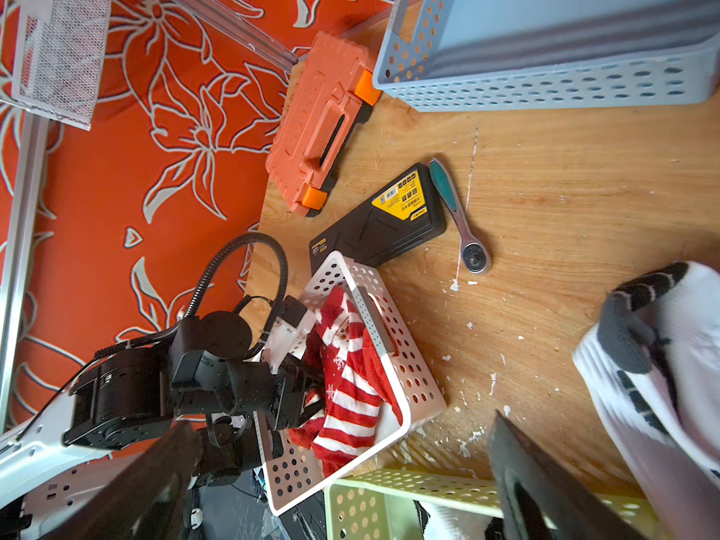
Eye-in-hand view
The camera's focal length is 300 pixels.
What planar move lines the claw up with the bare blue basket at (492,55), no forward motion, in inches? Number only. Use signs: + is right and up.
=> [6.6, 5.2]
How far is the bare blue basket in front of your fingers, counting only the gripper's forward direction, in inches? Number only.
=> 13.6
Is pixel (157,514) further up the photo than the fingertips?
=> no
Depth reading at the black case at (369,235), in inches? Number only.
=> 16.9
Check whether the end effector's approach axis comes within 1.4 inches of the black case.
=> no
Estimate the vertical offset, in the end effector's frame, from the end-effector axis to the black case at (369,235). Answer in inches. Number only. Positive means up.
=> -2.8
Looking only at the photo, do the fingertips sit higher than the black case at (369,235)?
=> no
